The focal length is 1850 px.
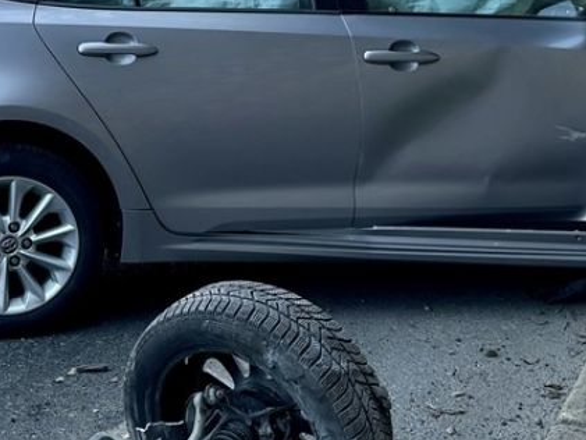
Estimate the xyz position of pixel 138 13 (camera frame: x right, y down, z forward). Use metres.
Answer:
(-0.54, -0.73, 6.45)

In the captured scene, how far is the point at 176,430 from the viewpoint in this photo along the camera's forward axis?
4795 millimetres

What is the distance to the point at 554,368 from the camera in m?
6.40

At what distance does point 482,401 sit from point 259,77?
1391mm

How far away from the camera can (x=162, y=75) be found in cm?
640

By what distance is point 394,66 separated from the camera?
6.64 m

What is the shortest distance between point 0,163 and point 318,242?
1.18 meters

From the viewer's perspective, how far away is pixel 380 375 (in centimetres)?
620

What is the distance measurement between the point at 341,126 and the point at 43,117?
1.08 m

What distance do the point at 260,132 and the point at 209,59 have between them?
0.32m

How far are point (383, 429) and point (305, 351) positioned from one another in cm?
29

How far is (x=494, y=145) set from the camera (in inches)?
268

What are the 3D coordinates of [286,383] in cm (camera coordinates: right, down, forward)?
(-2, 40, 454)

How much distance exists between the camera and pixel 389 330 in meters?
6.72

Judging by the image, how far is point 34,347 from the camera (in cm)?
642

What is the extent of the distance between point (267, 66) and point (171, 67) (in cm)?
35

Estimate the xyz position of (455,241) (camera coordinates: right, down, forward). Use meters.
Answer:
(0.60, 0.08, 6.77)

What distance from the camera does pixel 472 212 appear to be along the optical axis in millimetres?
6843
